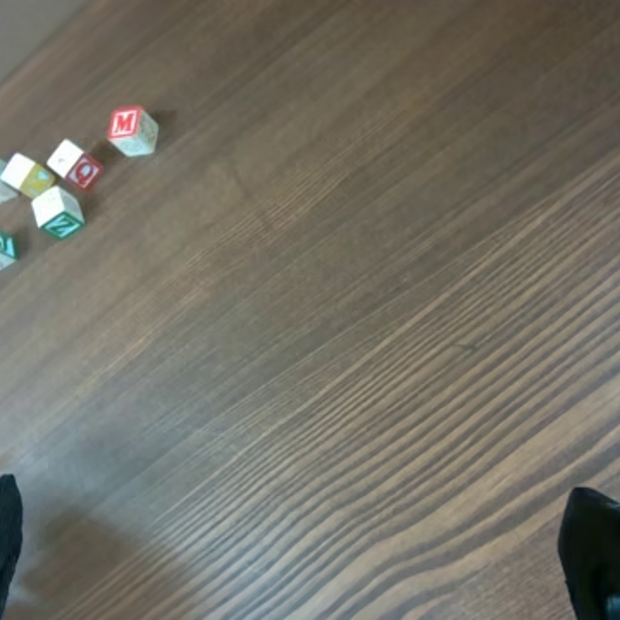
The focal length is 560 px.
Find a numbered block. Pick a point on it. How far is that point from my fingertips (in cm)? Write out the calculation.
Where the fingertips would meet: at (289, 513), depth ~ 9.5 cm
Numbered block: at (133, 128), depth ~ 48.4 cm
Forward = object depth - fingertip depth = 48.4 - 9.5 = 38.9 cm
Right of the fingertips ~ -13.6 cm
Down from the fingertips ~ -19.1 cm
Total distance = sqrt(forward**2 + right**2 + down**2) = sqrt(38.9**2 + (-13.6)**2 + (-19.1)**2) = 45.4 cm
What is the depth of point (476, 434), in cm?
35.3
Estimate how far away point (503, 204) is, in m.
0.39
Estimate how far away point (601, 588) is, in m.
0.08
